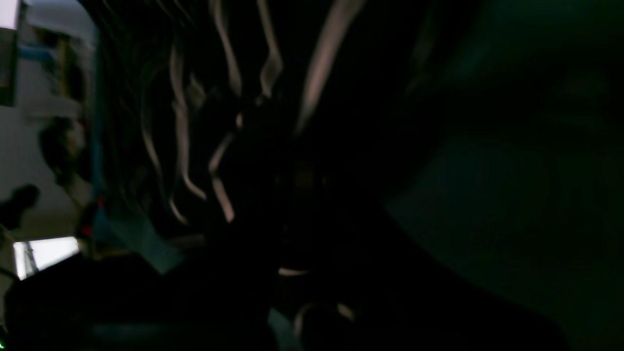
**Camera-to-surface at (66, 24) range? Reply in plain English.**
The distance from the camera to the surface at (66, 24) is 21.3 inches.

